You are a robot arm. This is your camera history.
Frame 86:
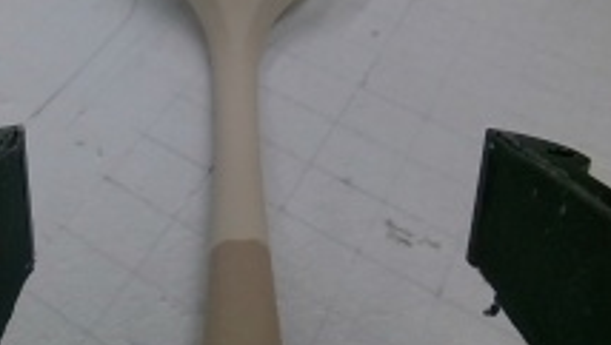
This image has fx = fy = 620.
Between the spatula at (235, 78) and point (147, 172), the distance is 4 cm.
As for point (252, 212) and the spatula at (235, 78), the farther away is the spatula at (235, 78).
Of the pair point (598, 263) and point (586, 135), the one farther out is point (586, 135).
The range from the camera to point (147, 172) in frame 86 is 18 cm.
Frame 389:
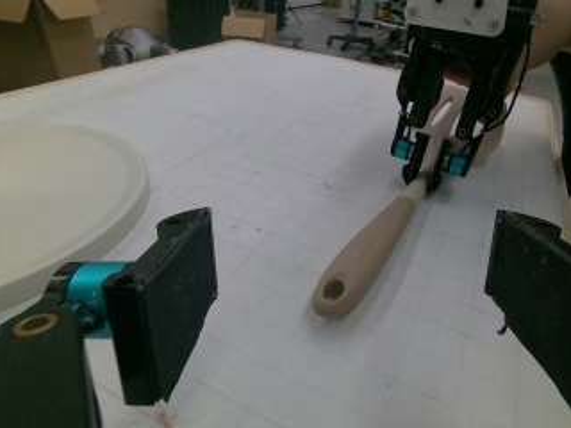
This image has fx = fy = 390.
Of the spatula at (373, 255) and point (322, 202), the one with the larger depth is point (322, 202).
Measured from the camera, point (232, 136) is 35 cm away.
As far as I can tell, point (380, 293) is 20 cm from the camera.
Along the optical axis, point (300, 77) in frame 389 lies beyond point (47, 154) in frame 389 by 25 cm.
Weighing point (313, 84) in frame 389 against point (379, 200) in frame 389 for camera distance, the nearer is point (379, 200) in frame 389.
